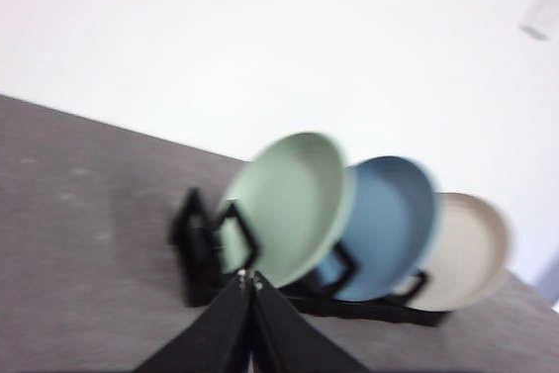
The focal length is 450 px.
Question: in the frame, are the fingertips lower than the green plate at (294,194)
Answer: yes

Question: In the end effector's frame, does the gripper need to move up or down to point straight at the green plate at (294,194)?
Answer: down

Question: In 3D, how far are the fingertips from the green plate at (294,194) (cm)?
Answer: 41.9 centimetres

